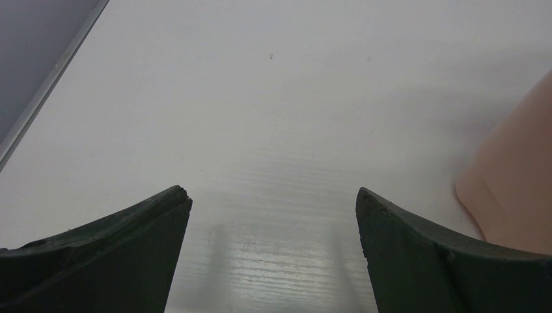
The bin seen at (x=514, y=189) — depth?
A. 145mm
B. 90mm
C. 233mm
A
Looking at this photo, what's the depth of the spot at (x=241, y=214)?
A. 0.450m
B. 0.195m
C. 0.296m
B
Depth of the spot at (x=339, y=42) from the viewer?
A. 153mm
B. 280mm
B
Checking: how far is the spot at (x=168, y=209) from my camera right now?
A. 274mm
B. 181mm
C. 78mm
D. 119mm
D
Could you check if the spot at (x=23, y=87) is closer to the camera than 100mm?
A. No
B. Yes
A
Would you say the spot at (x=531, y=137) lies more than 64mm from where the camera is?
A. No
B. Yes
B
